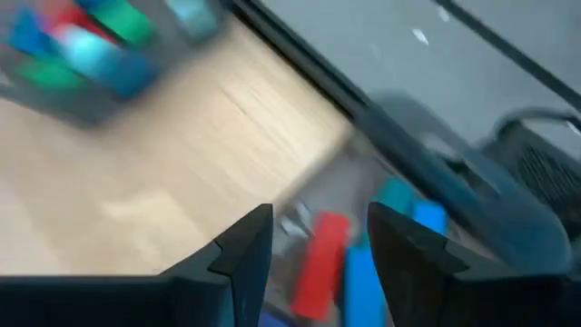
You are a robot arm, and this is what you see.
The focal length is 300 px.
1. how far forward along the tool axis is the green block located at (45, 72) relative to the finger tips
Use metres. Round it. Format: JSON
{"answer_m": 0.15}
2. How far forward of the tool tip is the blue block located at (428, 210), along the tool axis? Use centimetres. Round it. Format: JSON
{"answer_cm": 10}
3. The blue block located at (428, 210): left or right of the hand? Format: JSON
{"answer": "right"}
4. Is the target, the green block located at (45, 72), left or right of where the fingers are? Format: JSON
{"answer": "left"}
